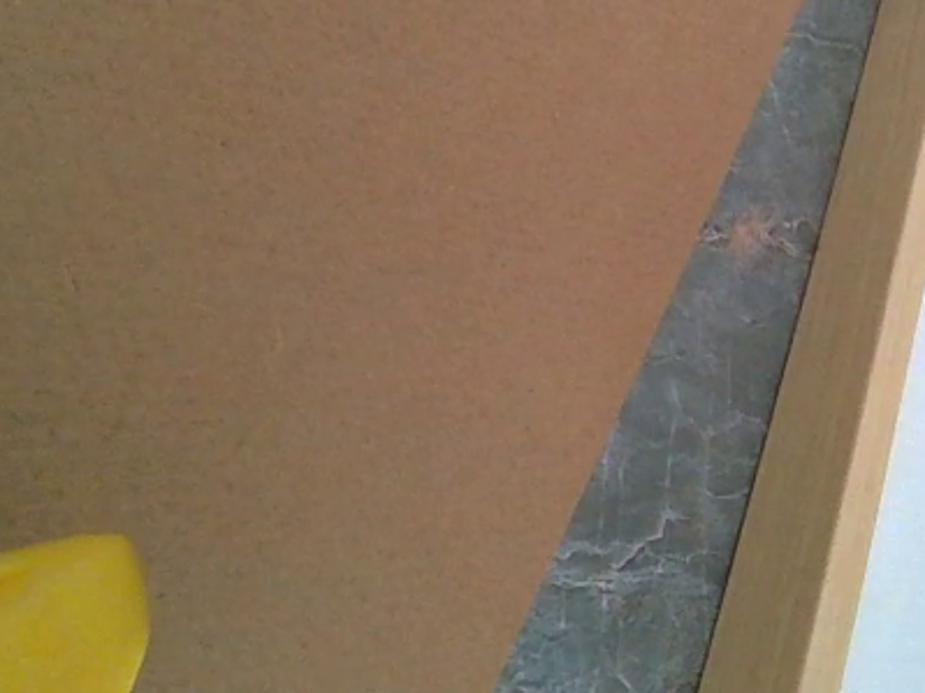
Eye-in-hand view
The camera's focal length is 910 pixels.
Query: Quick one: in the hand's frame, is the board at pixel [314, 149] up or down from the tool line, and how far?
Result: Up by 1.0 in.
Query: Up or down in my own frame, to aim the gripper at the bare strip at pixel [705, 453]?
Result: Down.
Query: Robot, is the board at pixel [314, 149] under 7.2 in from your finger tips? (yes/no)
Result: Yes.
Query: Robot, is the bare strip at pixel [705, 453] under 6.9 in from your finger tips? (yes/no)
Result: Yes.
